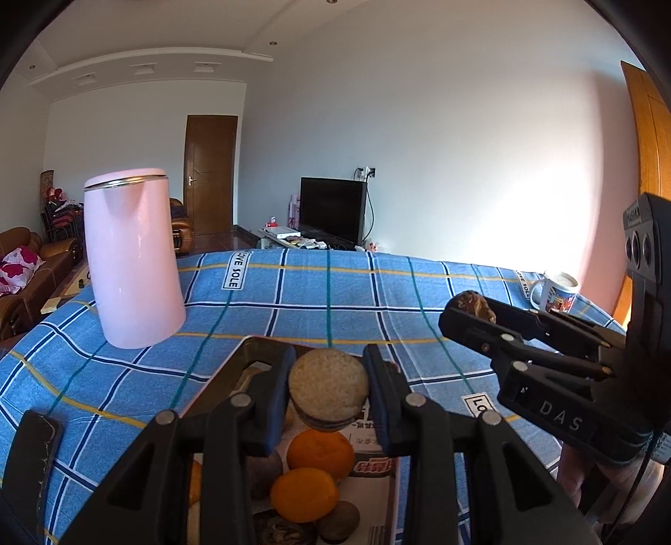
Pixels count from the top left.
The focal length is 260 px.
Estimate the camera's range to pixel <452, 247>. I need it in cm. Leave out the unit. 133.1
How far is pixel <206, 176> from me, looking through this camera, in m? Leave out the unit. 3.636
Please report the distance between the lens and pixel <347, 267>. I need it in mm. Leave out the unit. 445
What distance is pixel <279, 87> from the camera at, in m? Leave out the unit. 2.470
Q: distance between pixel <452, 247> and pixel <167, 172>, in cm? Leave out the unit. 399.7
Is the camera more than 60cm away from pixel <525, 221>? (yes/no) Yes
